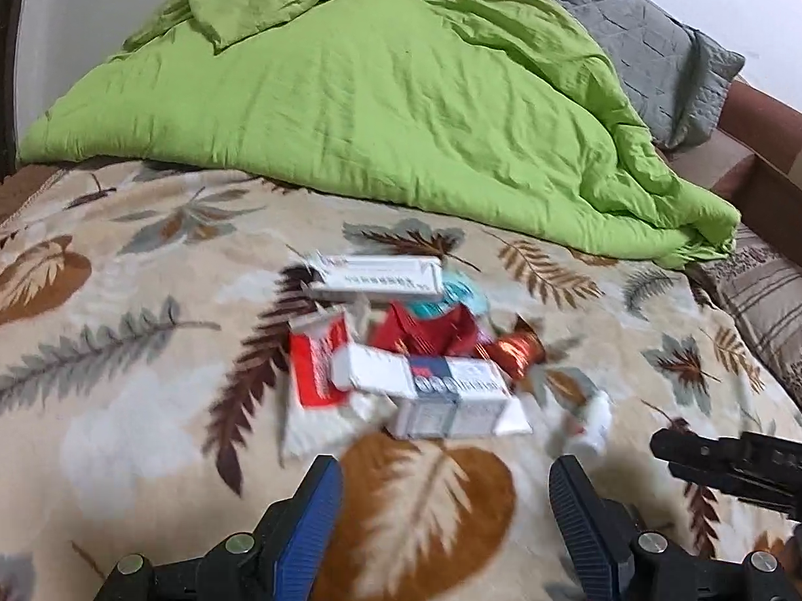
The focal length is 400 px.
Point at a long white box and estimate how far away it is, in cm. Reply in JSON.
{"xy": [377, 279], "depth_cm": 32.6}
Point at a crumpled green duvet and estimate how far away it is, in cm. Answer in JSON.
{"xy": [383, 93], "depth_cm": 47.2}
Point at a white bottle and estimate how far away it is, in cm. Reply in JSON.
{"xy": [593, 430], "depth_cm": 28.2}
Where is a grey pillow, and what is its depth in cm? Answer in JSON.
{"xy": [645, 53], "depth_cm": 64.9}
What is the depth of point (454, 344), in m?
0.30
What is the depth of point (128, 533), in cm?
14.5
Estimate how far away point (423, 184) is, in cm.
48.9
